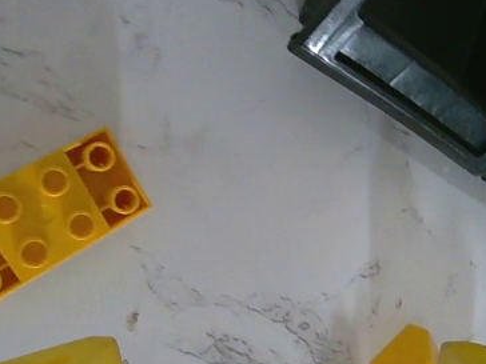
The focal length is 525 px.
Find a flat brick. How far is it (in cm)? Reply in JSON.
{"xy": [32, 236], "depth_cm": 16.1}
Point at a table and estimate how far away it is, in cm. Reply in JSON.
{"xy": [183, 47], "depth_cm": 20.3}
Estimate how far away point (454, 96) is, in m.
0.220
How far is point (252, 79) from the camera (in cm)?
21.9
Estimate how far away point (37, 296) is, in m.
0.181
